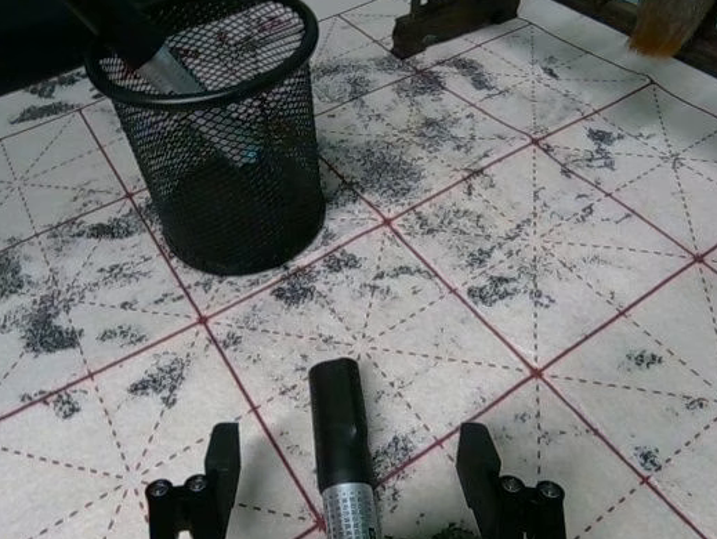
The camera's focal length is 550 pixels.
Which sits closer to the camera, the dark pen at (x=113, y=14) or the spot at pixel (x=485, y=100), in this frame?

the dark pen at (x=113, y=14)

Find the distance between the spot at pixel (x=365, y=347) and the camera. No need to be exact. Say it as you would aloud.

nine inches

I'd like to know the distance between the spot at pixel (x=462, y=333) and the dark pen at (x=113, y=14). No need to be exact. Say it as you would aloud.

seven inches

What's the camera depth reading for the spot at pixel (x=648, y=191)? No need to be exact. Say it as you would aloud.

eleven inches

